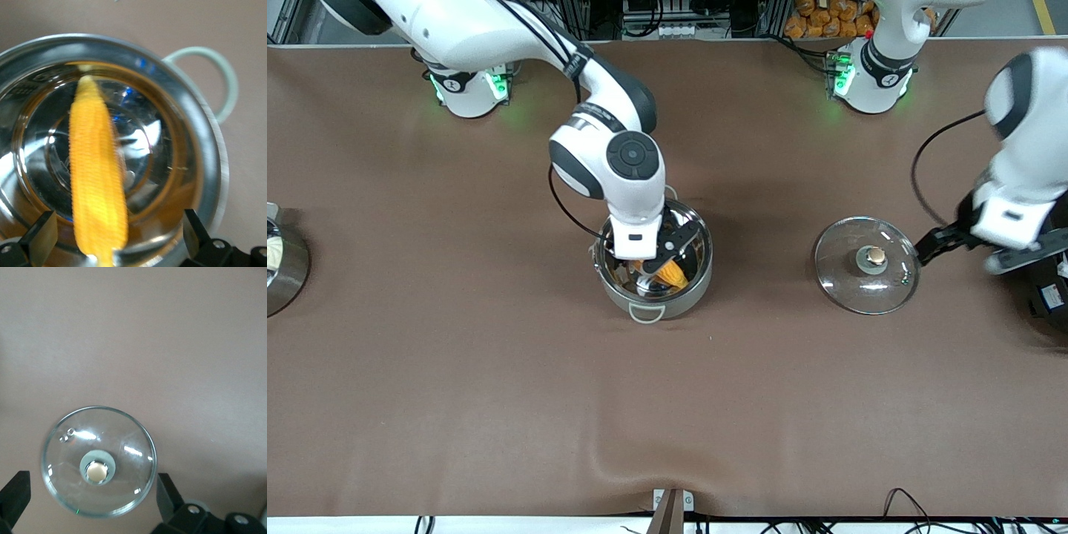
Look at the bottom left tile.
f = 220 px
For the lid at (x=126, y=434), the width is 24.2 cm.
